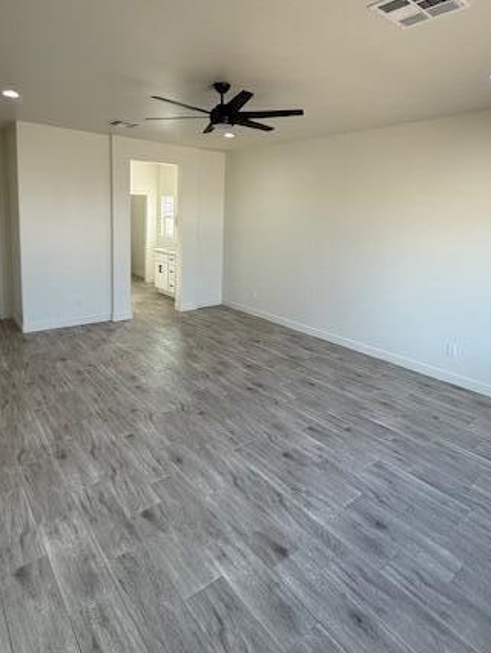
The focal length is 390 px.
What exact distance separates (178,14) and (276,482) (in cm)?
286

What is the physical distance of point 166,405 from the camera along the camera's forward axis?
365 centimetres

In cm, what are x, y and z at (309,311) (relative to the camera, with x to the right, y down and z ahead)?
(92, -27, 567)

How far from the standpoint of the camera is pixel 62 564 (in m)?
2.11

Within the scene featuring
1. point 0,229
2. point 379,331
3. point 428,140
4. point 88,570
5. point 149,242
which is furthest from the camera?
point 149,242

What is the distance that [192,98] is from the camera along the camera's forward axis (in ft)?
11.2

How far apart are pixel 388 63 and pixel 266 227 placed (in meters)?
3.70

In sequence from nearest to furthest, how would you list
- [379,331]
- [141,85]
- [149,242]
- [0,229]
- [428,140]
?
[141,85], [428,140], [379,331], [0,229], [149,242]

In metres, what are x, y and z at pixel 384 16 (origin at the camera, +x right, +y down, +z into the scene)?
(0.74, -1.66, 1.84)

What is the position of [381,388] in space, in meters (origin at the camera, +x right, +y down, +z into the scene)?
(1.37, 0.57, 4.08)

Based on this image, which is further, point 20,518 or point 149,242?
point 149,242

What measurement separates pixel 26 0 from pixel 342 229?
3959mm

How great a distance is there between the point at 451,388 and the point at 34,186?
5496 millimetres

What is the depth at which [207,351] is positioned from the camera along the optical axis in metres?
4.99

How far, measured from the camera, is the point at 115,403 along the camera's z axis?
12.0ft

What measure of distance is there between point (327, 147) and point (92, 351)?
392 cm

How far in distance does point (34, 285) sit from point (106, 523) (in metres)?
3.96

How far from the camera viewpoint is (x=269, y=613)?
1.91m

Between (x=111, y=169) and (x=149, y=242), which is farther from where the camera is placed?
(x=149, y=242)

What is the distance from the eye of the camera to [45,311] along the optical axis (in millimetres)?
5520

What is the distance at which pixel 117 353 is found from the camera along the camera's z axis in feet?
15.8

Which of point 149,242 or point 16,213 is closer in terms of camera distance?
point 16,213

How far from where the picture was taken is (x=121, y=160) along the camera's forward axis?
17.9 feet
